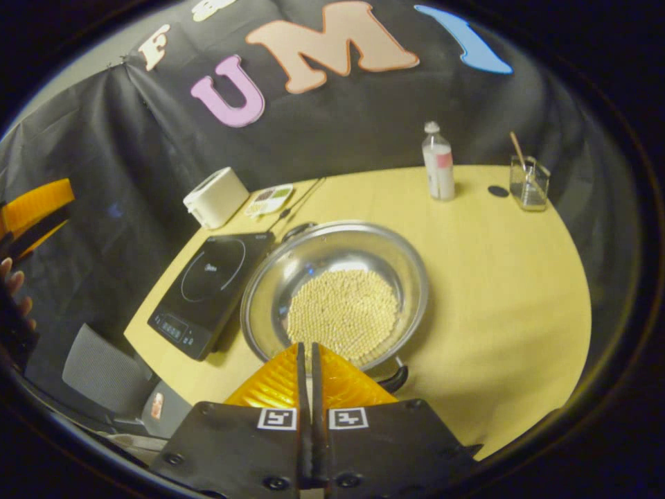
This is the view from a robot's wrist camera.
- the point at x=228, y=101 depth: 48.6 centimeters
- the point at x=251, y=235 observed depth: 48.9 centimeters
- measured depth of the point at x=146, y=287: 66.5 centimeters
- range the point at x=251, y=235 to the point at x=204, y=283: 16.7 centimeters
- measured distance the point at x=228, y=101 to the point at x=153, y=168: 52.6 centimeters
